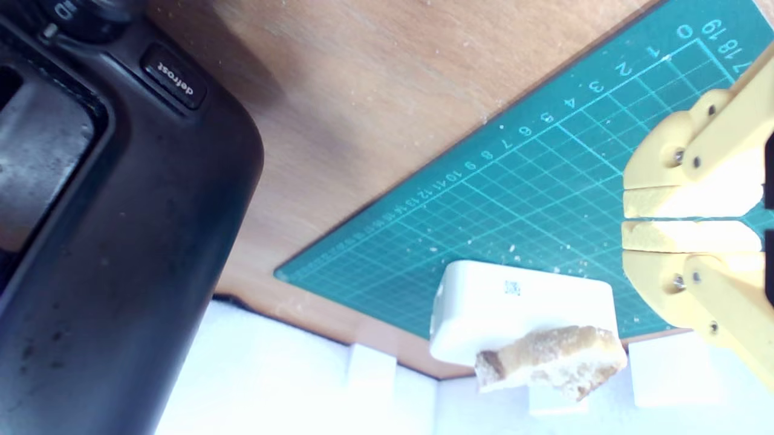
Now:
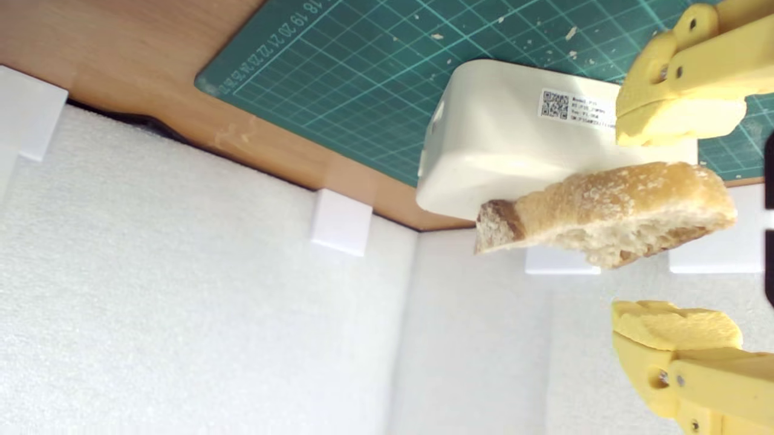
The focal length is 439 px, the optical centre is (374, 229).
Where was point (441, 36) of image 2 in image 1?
[436, 249]
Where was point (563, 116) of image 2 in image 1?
[518, 294]
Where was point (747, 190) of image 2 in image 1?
[679, 337]
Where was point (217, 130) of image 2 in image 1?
[280, 302]
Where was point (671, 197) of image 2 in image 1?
[581, 348]
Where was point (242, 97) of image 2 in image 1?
[304, 281]
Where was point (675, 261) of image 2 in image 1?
[638, 398]
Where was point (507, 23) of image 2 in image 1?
[474, 243]
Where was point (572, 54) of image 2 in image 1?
[517, 257]
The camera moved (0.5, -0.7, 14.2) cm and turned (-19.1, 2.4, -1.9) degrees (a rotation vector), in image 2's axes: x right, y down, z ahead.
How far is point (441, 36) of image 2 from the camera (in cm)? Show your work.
Match in image 1: (436, 249)
Lens distortion: small
Without the rotation = (436, 249) rotated by (19.1, -2.4, 1.9) degrees = (421, 101)
Parallax in y = 101 - 36 = 65 px
Pixels from centre = 101 - 229 = -128 px
Depth = (focal length * move down - pixels from centre * move ahead) / parallax = (439 * (-0.7) - (-128) * 14.2) / 65 = (-307.3 - (-1817.6)) / 65 = 1510.3 / 65 = 23.2 cm
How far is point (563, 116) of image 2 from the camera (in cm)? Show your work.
Match in image 1: (518, 294)
Lens distortion: small
Without the rotation = (518, 294) rotated by (19.1, -2.4, 1.9) degrees = (499, 151)
Parallax in x = 499 - 563 = -64 px
Pixels from centre = 499 - 374 = 125 px
Depth = (focal length * move right - pixels from centre * move ahead) / parallax = (439 * 0.5 - 125 * 14.2) / (-64) = (219.5 - 1775) / (-64) = -1555.5 / (-64) = 24.3 cm
